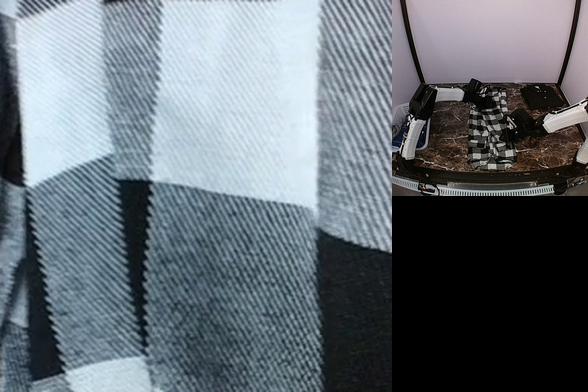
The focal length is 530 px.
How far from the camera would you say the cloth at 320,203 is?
0.080 m or so.

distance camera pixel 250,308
That's 0.087 m.

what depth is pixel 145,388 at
I'd estimate 0.093 m.

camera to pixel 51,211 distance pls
It's 0.103 m away.

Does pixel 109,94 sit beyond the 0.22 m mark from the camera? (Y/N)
N.

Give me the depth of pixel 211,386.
Around 0.089 m.

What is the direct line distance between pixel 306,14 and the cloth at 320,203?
~0.031 m

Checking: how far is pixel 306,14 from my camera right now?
I'd estimate 0.083 m.

